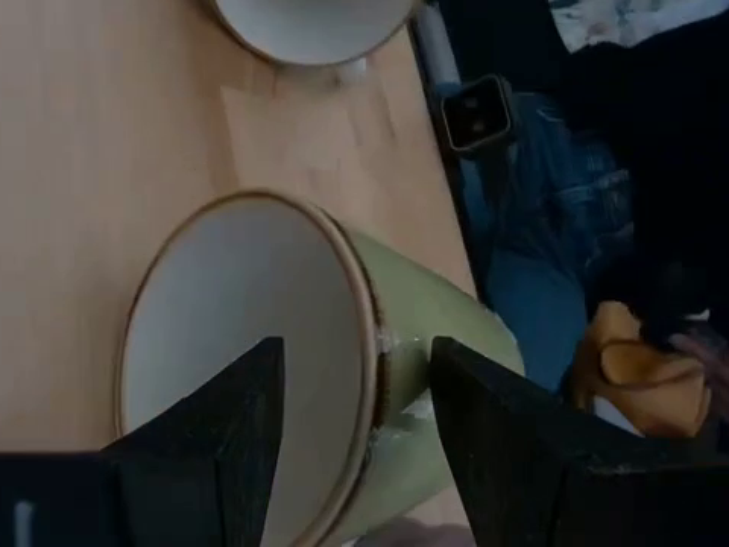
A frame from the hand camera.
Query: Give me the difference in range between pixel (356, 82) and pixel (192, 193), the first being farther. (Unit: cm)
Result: 11.1 centimetres
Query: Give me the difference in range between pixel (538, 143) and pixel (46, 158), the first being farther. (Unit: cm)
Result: 53.3 centimetres
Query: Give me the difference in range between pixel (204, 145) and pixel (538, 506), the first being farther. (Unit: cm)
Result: 13.4 centimetres
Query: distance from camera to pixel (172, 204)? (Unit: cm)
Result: 18.2 centimetres
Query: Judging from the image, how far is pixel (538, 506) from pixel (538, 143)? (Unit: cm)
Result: 68.1 centimetres
